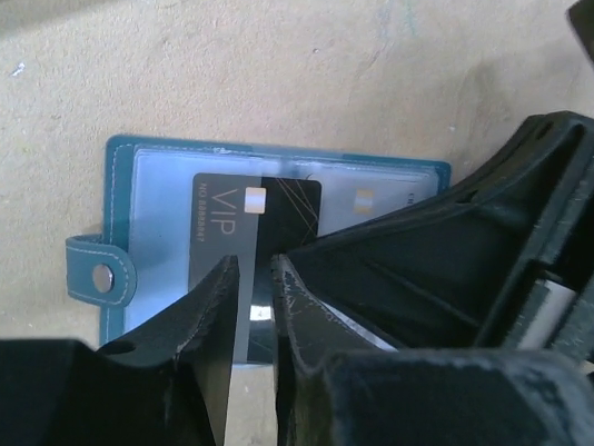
> Tell me the along-axis distance from the gripper's tips to the black card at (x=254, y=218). Answer in a sentence.
The approach-axis offset between the TCP and the black card is 3.3 cm.
